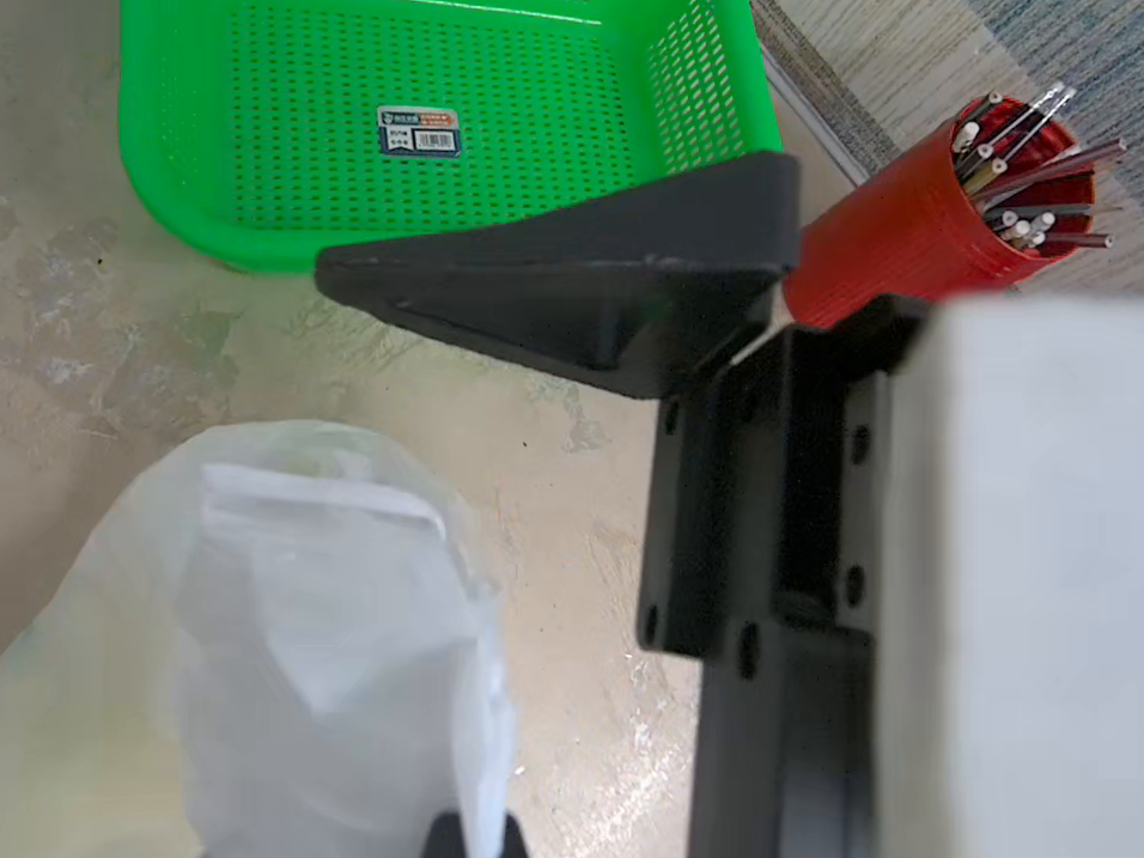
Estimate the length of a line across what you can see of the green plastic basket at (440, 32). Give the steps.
Real span: about 37.3 cm
Edge pixels: (122, 35), (756, 46)
Span in pixels = sqrt((756 - 122)^2 + (46 - 35)^2) = 634 px
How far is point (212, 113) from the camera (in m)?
0.50
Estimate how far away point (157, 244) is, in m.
0.48
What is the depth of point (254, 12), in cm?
53.3
